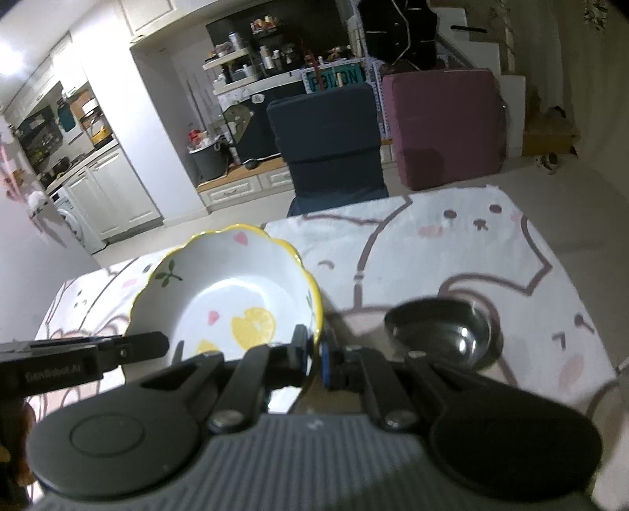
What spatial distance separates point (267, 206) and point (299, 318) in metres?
1.993

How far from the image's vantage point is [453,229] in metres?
0.430

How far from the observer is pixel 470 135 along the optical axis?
1595 millimetres

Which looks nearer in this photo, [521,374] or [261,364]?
[261,364]

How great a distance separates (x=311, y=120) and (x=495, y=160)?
1.554 m

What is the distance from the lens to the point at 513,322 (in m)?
0.295

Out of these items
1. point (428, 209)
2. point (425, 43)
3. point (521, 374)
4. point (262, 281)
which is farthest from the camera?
point (425, 43)

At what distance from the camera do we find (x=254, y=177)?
6.788ft

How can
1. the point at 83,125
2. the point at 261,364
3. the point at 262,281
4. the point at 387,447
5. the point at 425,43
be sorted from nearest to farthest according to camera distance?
the point at 387,447
the point at 261,364
the point at 262,281
the point at 425,43
the point at 83,125

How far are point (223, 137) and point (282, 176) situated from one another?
1.914 feet

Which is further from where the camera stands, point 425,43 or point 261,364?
point 425,43

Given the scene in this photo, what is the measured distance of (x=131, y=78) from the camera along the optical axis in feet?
4.592

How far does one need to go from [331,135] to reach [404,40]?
1.026 m

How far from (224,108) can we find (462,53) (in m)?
1.679

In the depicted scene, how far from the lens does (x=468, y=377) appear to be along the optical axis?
2.74 inches

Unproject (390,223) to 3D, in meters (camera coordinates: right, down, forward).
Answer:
(0.128, -0.075, 0.476)

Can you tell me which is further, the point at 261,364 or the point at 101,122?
the point at 101,122

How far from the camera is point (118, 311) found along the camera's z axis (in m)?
0.507

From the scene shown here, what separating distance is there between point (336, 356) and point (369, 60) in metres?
1.910

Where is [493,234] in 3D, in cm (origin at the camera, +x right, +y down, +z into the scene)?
(28.3, -5.2, 39.8)

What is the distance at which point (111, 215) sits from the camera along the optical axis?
7.401ft

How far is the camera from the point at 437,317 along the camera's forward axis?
314 millimetres

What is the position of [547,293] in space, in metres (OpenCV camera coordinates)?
(0.313, 0.035, 0.301)
